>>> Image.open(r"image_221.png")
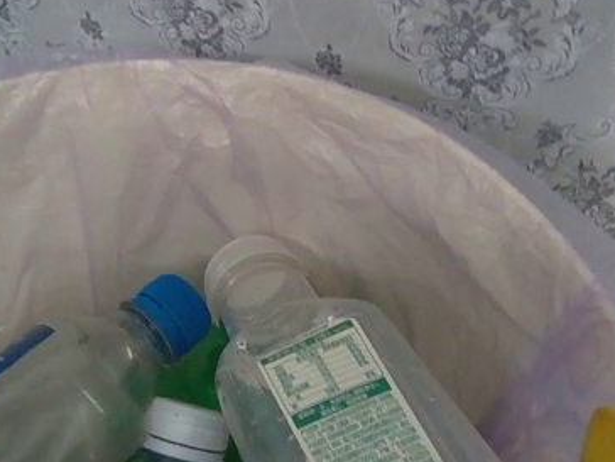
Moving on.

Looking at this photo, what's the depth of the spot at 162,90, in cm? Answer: 22.8 cm
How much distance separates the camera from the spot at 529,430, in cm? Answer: 18.2 cm
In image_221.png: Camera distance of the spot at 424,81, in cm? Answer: 26.0 cm
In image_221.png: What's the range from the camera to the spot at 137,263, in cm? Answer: 26.9 cm
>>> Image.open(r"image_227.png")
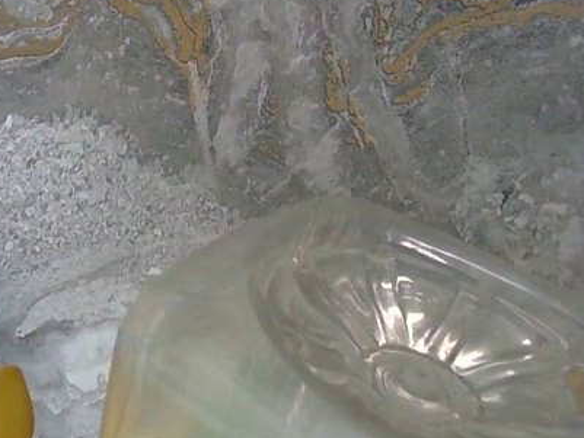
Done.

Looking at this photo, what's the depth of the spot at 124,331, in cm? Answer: 13.2 cm
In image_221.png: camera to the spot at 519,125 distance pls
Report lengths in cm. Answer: 26.1 cm
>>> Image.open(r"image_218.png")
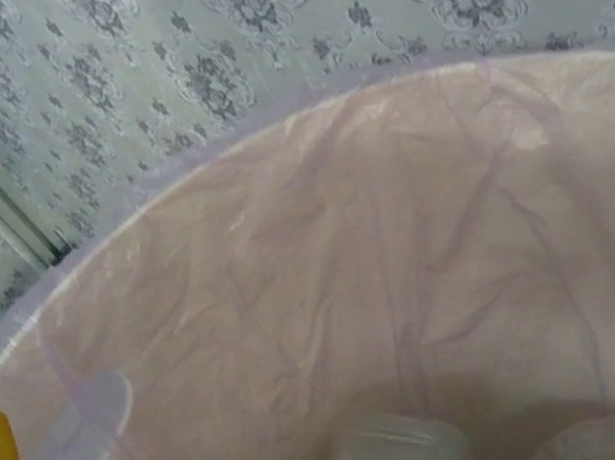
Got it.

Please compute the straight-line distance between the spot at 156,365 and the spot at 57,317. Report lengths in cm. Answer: 4.3 cm
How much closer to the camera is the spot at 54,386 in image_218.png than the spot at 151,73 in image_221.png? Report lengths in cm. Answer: 4.5 cm
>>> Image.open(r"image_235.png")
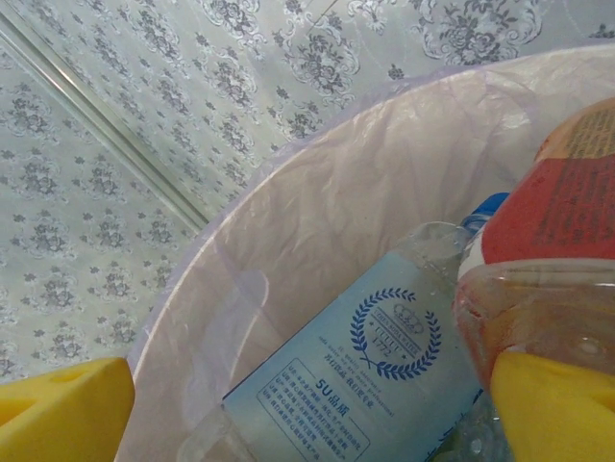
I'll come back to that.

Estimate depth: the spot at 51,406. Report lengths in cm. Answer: 6.7 cm
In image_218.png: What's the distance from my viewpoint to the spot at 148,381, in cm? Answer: 21.3 cm
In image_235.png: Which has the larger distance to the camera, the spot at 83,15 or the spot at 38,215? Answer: The spot at 38,215
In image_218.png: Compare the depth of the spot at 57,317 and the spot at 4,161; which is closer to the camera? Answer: The spot at 57,317
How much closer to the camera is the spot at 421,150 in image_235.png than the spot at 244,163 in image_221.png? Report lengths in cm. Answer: 3.1 cm
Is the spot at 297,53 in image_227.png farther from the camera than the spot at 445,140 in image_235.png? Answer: No
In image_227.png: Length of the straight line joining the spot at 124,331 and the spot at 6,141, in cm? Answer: 6.1 cm
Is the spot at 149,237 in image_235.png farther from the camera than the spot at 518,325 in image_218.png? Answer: Yes
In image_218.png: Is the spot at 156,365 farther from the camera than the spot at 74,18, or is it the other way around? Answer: The spot at 74,18
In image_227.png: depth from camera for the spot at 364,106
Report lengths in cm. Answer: 10.5 cm
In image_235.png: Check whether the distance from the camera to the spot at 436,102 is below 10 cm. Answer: No
